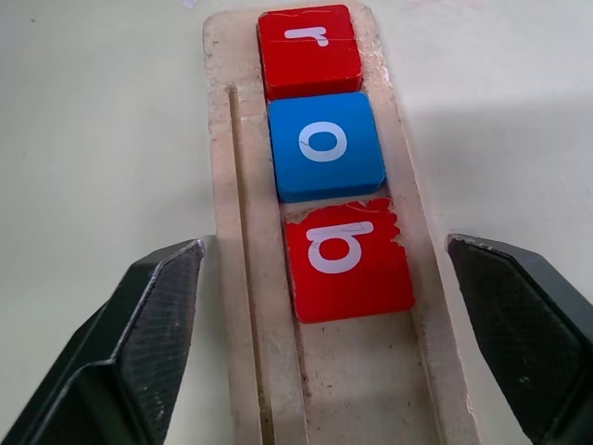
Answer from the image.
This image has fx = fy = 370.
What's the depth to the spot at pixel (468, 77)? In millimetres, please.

127 mm

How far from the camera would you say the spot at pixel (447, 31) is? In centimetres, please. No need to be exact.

13 cm

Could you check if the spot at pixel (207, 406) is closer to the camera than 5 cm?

no

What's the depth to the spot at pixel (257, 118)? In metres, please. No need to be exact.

0.12 m

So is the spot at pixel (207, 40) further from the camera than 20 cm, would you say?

no

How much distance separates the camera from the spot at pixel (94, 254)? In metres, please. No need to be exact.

0.11 m

